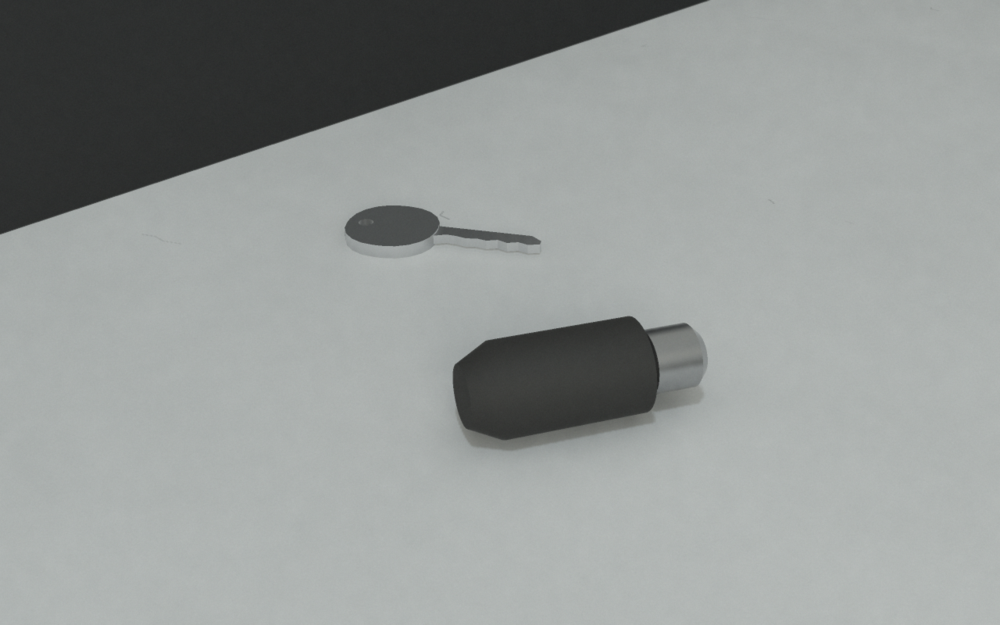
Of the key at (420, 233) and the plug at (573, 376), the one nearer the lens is the plug.
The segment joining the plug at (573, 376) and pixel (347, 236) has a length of 0.105 metres.
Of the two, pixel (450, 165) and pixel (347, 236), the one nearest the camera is pixel (347, 236).
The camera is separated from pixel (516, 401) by 0.229 metres.
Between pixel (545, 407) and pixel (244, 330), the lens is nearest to pixel (545, 407).
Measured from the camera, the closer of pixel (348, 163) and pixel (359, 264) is pixel (359, 264).
